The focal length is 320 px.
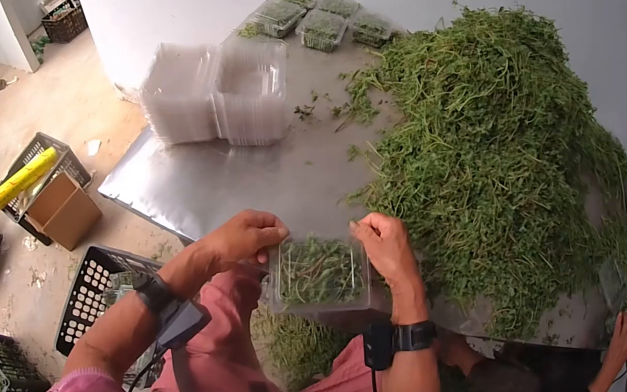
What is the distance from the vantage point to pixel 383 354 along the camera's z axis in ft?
1.181

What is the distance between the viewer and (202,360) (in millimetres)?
471

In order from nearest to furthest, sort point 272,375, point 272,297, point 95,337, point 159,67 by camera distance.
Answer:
point 95,337 → point 272,297 → point 159,67 → point 272,375

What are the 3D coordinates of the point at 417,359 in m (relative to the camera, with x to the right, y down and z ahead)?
(0.137, 0.208, 0.344)

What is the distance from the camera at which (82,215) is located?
111.3 cm

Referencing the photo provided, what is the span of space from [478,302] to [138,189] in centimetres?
61.4

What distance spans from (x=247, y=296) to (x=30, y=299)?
1273 mm

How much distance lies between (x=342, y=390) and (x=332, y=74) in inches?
25.61

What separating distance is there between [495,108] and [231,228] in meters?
0.467

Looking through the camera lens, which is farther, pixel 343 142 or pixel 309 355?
pixel 309 355

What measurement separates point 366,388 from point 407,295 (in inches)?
6.46

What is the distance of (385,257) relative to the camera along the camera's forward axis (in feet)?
1.294

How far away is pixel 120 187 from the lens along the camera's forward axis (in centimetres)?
47.8

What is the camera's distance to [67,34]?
72.93 inches

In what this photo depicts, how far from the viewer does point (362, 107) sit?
641mm

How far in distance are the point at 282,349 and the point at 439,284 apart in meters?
0.817

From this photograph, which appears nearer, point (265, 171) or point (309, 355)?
point (265, 171)

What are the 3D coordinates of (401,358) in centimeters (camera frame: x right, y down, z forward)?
(11.9, 21.0, 35.7)

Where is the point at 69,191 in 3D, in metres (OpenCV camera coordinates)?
(-1.021, 0.009, 1.040)

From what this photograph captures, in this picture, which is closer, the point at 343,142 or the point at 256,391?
the point at 256,391

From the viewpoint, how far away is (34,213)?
0.965 metres

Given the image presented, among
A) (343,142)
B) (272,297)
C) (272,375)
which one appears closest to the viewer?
(272,297)

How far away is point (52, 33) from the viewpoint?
5.931 ft
